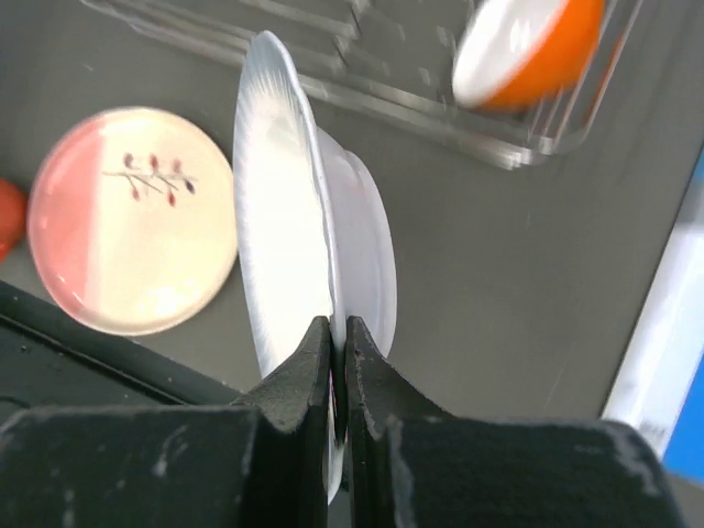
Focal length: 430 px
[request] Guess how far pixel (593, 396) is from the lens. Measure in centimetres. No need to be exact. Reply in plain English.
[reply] Its depth is about 36 cm.
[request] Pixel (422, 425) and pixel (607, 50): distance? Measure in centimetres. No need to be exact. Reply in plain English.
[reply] 43 cm or so.
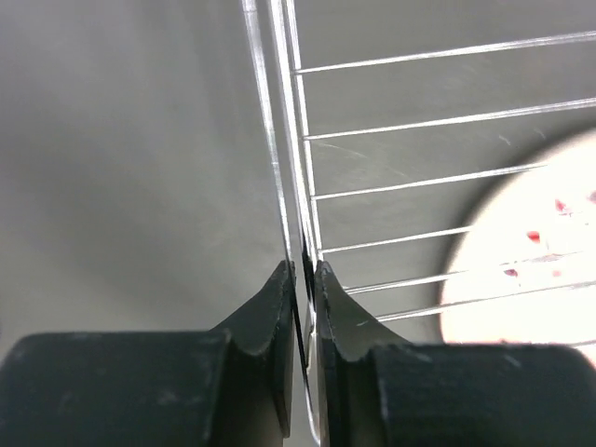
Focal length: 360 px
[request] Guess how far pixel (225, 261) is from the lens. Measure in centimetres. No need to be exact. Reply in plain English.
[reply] Its depth is about 22 cm.
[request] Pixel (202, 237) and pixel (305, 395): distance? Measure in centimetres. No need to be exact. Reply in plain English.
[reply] 14 cm or so.
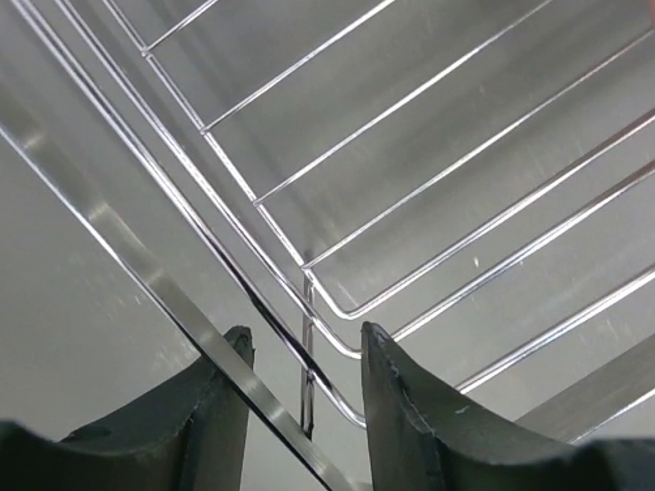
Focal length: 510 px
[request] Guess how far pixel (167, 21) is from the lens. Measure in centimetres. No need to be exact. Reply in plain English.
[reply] Its depth is about 18 cm.
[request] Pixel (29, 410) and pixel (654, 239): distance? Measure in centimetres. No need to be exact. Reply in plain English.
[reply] 30 cm or so.
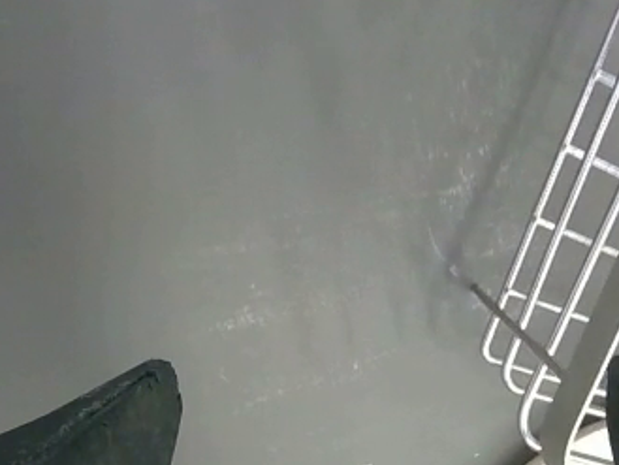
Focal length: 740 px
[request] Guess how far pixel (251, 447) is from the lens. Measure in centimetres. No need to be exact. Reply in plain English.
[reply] Its depth is about 30 cm.
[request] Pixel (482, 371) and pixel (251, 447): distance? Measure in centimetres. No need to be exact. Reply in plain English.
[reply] 11 cm or so.
